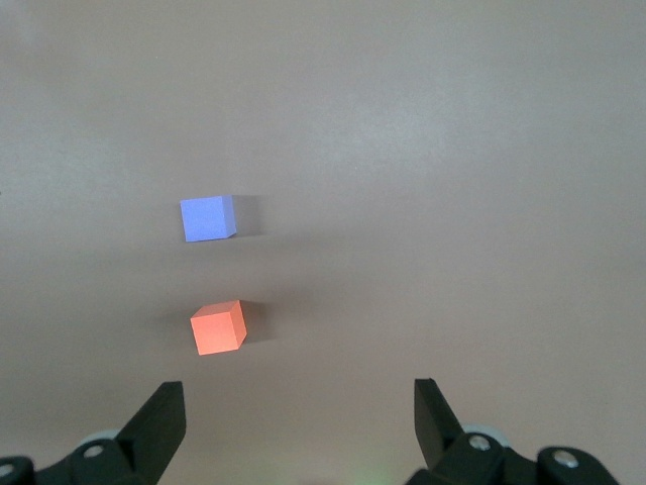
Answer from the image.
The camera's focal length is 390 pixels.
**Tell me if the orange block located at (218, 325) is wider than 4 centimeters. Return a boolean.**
True

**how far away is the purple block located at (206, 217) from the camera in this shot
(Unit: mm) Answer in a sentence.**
From where the picture was taken, the purple block located at (206, 217) is about 550 millimeters away.

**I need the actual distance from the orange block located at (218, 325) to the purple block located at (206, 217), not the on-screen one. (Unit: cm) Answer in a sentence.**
The segment joining the orange block located at (218, 325) and the purple block located at (206, 217) has a length of 16.2 centimeters.

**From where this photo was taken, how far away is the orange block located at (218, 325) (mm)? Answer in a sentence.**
The z-distance from the camera to the orange block located at (218, 325) is 580 millimeters.

